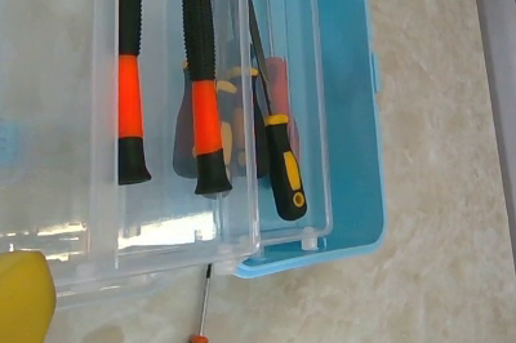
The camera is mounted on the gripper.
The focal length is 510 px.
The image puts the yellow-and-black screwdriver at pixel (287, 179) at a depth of two hundred eighty-eight millimetres.
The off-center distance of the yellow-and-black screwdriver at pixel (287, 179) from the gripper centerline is eleven millimetres left.
